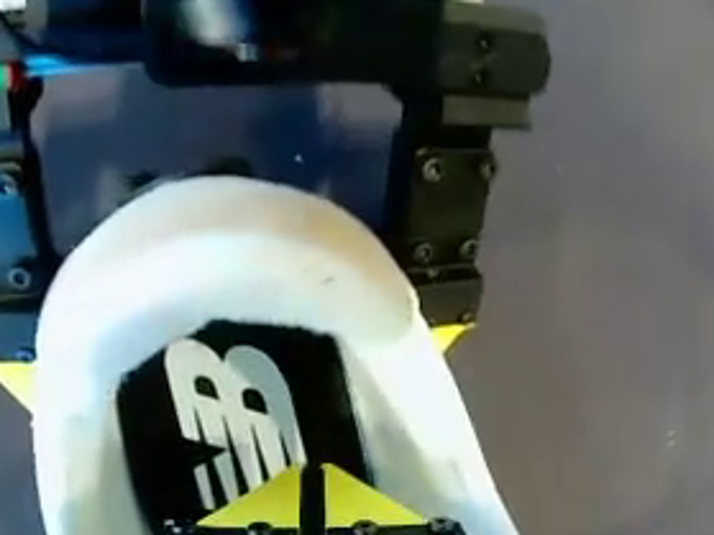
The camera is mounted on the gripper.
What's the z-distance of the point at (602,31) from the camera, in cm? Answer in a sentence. The z-distance from the camera to the point at (602,31) is 23 cm.
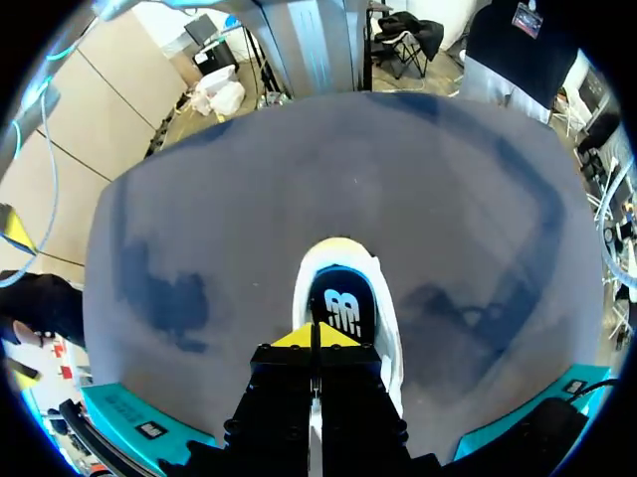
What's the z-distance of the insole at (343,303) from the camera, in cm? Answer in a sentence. The z-distance from the camera to the insole at (343,303) is 18 cm.
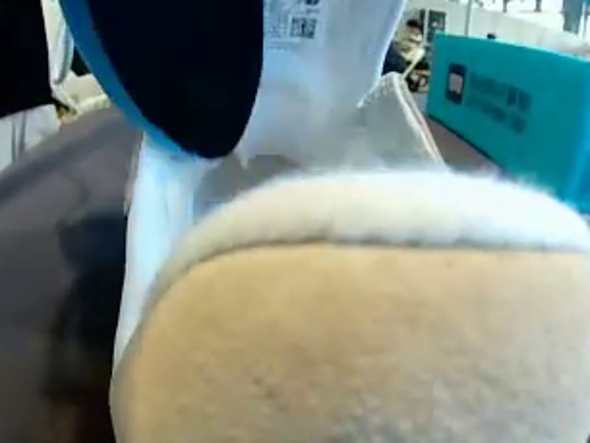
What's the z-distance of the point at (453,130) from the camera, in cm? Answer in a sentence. The z-distance from the camera to the point at (453,130) is 53 cm.
